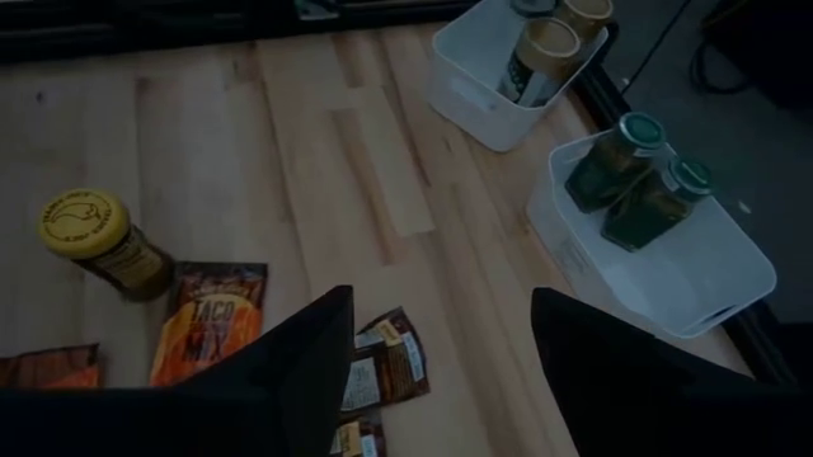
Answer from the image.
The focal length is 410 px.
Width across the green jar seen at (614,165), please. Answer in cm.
Just about 5.2 cm.
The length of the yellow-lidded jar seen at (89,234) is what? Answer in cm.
Somewhere around 10.7 cm.
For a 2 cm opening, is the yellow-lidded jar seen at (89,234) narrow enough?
No.
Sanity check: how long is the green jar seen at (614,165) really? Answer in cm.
Best guess, 11.1 cm.
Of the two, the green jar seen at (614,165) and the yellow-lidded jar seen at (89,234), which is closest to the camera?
Should be the yellow-lidded jar.
